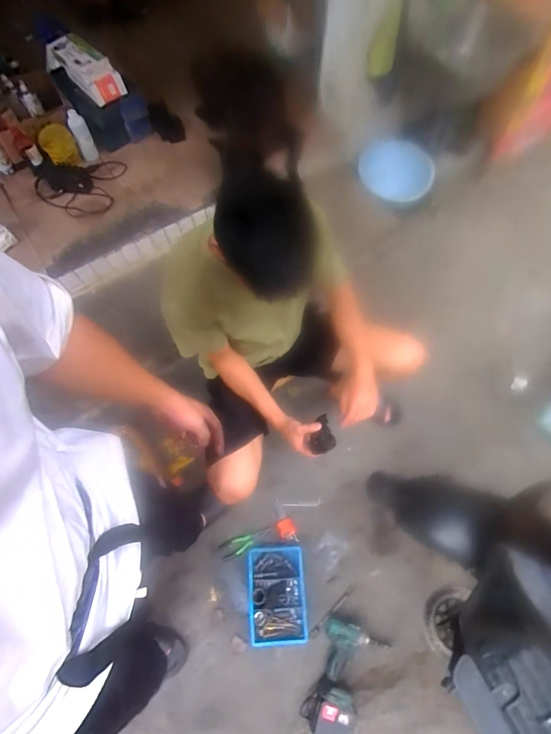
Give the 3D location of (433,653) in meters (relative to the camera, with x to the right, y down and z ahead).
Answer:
(0.489, 0.886, 1.184)

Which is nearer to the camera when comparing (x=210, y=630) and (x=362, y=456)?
(x=210, y=630)

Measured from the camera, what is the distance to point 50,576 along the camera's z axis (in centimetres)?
32.5

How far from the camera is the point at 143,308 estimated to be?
150.8 centimetres

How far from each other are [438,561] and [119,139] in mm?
2000

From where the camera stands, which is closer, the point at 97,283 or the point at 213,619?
the point at 213,619

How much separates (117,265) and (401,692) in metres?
1.702

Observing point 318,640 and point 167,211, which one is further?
point 167,211

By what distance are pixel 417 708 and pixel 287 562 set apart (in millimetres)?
548

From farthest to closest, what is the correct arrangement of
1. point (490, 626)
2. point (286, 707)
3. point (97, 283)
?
point (97, 283) → point (286, 707) → point (490, 626)

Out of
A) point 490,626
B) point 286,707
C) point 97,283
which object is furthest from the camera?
point 97,283

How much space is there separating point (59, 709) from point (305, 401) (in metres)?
1.182

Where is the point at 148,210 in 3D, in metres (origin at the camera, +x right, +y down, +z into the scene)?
(-0.495, -0.608, 1.491)

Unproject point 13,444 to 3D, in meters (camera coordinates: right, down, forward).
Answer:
(-0.190, 0.056, 0.278)

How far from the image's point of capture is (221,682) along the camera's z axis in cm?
112.6

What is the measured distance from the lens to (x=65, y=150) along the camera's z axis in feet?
4.724

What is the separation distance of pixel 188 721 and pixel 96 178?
1.868 m

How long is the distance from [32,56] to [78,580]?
6.436 ft

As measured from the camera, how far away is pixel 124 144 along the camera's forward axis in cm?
160.8

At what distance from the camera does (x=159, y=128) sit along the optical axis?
1.638 m

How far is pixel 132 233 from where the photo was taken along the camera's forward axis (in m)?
1.438

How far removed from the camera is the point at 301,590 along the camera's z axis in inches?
46.70

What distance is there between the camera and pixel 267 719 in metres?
1.098
